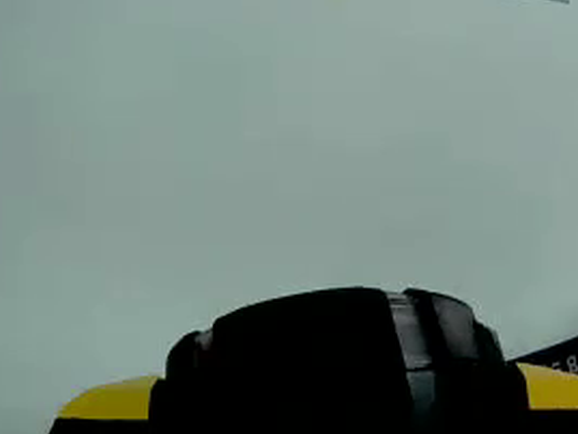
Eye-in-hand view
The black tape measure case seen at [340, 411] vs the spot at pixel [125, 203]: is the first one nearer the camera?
Yes.
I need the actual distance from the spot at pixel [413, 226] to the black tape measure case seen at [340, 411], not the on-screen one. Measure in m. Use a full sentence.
The Euclidean distance from the spot at pixel [413, 226] to the black tape measure case seen at [340, 411] measures 0.129 metres.
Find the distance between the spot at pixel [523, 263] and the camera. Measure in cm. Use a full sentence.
Relative to the camera, the spot at pixel [523, 263] sits at a depth of 18.9 centimetres.
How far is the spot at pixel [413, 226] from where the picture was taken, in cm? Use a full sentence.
The camera sees the spot at pixel [413, 226] at a depth of 19.6 centimetres.
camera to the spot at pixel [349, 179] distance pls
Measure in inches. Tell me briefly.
The spot at pixel [349, 179] sits 8.2 inches from the camera.
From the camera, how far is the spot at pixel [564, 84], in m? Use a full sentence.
In this image, the depth of the spot at pixel [564, 84] is roughly 0.278 metres.
